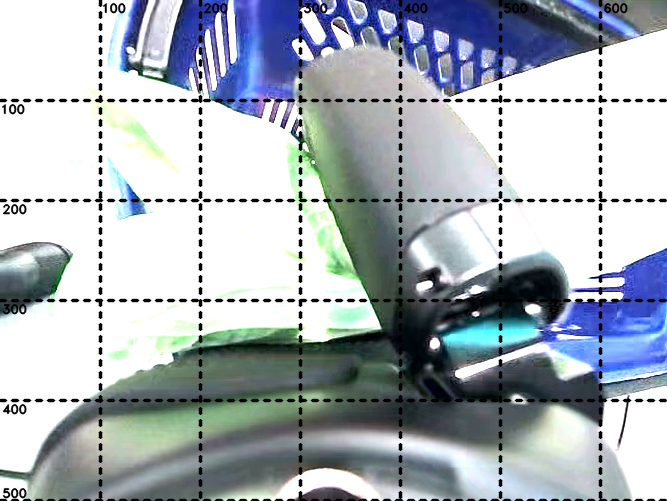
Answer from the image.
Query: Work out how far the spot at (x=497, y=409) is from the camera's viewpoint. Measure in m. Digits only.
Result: 0.049
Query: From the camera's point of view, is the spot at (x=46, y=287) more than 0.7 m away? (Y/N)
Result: N.
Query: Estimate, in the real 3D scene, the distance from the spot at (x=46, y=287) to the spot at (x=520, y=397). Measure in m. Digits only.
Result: 0.467
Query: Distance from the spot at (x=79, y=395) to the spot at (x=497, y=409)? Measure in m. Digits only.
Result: 0.478
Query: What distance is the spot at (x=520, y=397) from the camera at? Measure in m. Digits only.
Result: 0.051
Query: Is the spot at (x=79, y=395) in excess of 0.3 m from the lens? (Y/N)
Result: Y.
